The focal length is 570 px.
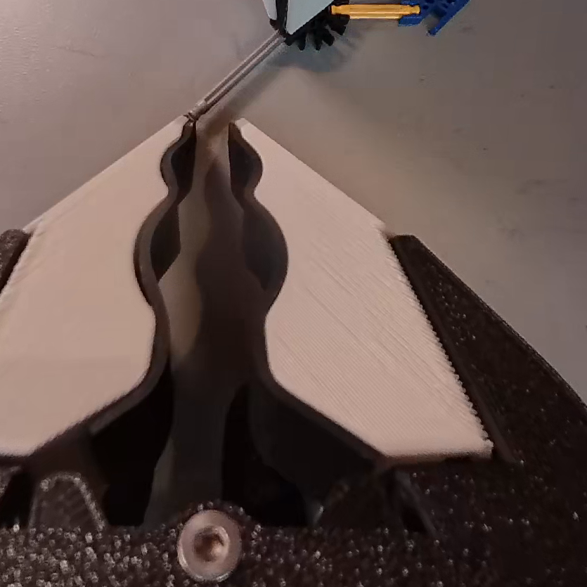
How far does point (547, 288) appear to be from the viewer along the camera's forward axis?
0.520 ft

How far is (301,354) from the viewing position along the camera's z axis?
0.079 meters

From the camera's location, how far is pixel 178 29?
149mm

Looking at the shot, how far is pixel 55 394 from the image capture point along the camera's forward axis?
0.231ft

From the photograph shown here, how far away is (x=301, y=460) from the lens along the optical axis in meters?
0.078

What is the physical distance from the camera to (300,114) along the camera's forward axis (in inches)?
6.00

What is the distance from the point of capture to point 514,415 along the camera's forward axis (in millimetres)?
76

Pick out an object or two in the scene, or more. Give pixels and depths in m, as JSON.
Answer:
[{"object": "black toothed connector", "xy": [320, 33], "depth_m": 0.152}, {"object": "yellow rod", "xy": [375, 11], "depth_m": 0.151}, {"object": "thin grey rod", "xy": [236, 76], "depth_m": 0.148}]

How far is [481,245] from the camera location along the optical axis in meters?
0.157
